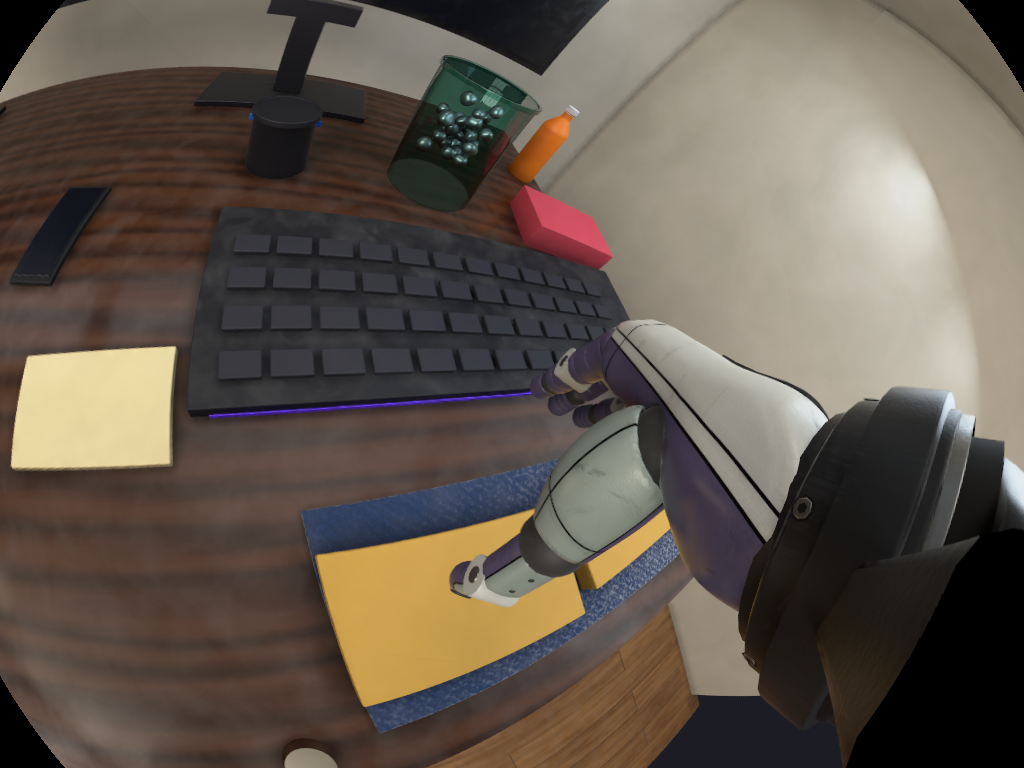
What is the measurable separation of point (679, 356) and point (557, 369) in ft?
0.289

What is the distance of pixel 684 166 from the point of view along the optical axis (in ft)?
4.159

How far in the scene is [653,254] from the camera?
1.464 metres

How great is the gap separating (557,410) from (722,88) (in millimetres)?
1842

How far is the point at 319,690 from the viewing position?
0.180 meters

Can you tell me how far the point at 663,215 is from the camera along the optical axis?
4.579 ft

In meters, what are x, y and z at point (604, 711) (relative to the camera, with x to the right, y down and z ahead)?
(0.375, 1.329, 0.972)

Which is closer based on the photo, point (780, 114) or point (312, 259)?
point (312, 259)

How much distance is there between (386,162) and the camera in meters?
0.513

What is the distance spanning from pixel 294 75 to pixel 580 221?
682mm

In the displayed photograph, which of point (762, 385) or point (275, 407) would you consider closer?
point (762, 385)

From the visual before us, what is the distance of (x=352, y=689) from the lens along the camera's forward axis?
0.195m

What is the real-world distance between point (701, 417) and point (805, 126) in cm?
168.4

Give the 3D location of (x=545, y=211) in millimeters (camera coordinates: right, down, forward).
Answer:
(63, -325, 614)

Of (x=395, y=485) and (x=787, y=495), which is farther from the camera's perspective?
(x=395, y=485)

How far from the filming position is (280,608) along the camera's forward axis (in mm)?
200

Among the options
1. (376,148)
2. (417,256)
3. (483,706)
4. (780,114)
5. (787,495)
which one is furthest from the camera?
(780,114)

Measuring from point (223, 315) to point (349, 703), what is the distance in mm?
358

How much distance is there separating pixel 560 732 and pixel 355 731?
124.1cm

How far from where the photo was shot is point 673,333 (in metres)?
0.102

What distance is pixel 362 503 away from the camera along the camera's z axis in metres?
0.278

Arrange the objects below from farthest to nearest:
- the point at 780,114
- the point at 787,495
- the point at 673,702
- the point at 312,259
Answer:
the point at 673,702
the point at 780,114
the point at 312,259
the point at 787,495

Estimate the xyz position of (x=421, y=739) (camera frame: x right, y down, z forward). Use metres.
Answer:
(-0.081, 0.317, 0.195)
